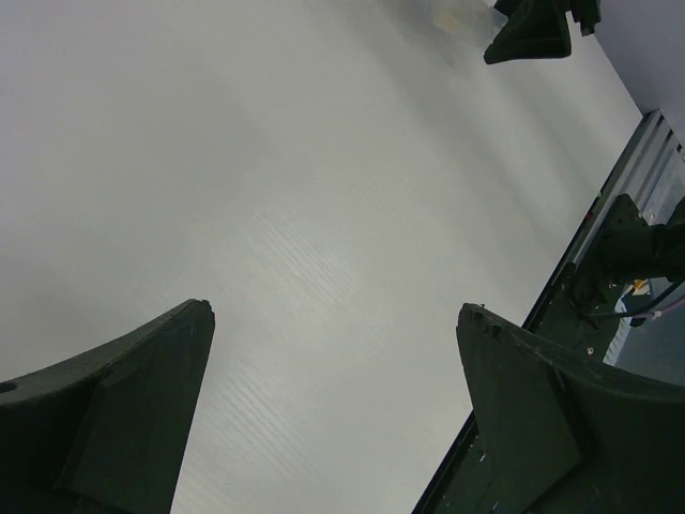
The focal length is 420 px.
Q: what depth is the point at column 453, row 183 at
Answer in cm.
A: Somewhere near 43.1 centimeters.
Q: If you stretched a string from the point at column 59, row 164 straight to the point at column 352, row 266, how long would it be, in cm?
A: Close to 22.3 centimeters.
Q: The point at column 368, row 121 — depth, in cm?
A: Maybe 39.2 centimeters.
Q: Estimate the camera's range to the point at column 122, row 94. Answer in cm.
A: 29.5 centimeters, roughly.
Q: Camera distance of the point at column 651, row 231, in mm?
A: 474 millimeters or so.
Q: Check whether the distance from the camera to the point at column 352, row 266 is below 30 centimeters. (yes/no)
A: no
